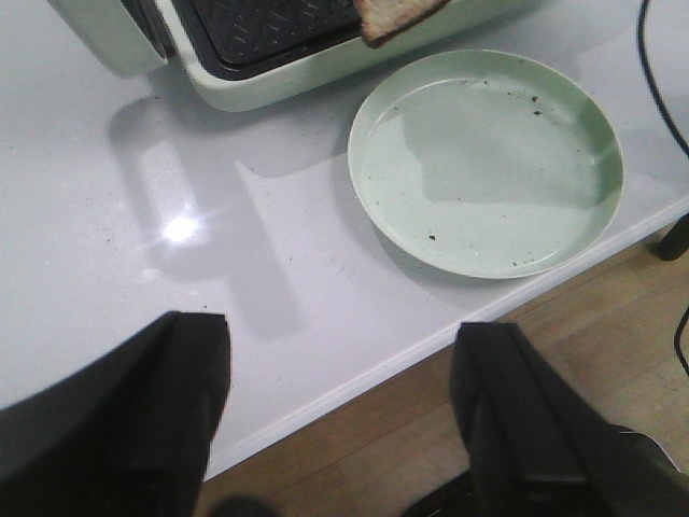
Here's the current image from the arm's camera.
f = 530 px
**Question:** Range to the spot at [623, 493]?
**Answer:** 6.7 centimeters

**Question:** Give me the depth of the spot at [264, 18].
**Answer:** 37.3 centimeters

**Question:** What distance separates the spot at [389, 107] from the camera?
**Answer:** 39.4 centimeters

**Question:** Work out how far the spot at [455, 483] is from the camera's viewpoint.
**Answer:** 95.8 centimeters

**Question:** Straight-line distance, the spot at [389, 107] to the spot at [380, 106]?
**Answer:** 0.8 centimeters

**Question:** From the camera, how far is the spot at [8, 247]?
**Answer:** 36.0 centimeters

**Question:** What's the distance between the spot at [264, 18] and the spot at [436, 270]?
**Answer:** 21.2 centimeters

**Question:** how far away is the spot at [380, 106] from the camera in this shot
**Answer:** 38.9 centimeters

